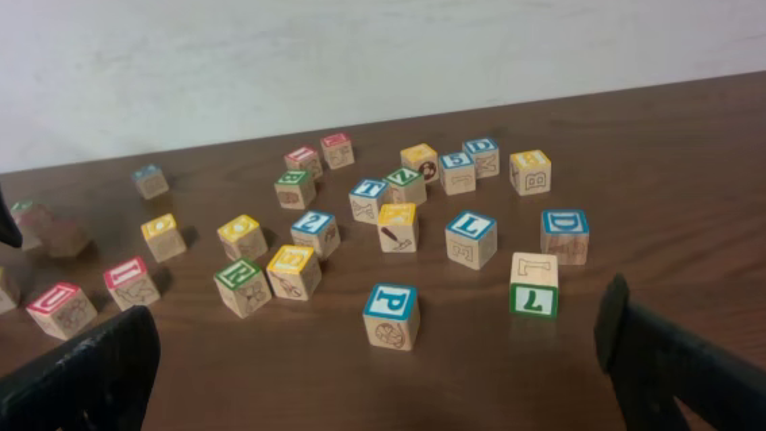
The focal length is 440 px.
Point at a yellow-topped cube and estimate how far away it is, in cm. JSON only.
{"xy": [530, 162], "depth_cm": 41.0}
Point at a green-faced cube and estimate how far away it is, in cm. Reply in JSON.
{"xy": [241, 281], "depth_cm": 32.9}
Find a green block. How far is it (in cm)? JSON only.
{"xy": [532, 297], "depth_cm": 28.9}
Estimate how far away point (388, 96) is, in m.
0.61
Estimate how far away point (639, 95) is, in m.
0.57
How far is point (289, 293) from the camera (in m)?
0.34
